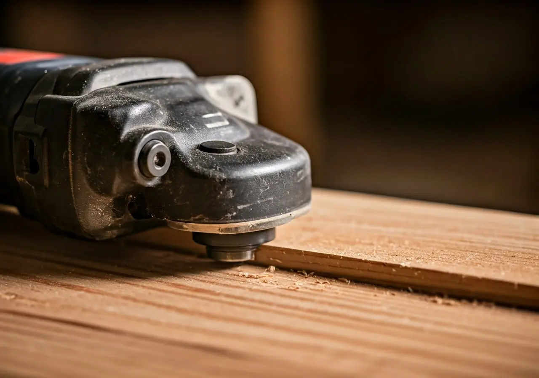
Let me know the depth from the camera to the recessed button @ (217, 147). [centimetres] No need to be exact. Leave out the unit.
32
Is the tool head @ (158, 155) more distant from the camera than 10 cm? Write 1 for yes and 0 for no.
1
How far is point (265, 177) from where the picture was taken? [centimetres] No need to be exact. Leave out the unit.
32
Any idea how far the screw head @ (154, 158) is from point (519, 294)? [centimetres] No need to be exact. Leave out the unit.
12
